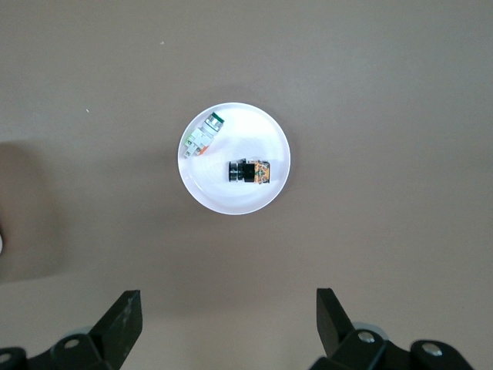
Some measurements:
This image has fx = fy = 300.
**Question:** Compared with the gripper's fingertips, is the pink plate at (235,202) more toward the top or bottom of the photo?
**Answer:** Top.

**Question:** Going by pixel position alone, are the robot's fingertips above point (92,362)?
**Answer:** Yes.

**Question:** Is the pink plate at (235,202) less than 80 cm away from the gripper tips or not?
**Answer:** Yes.

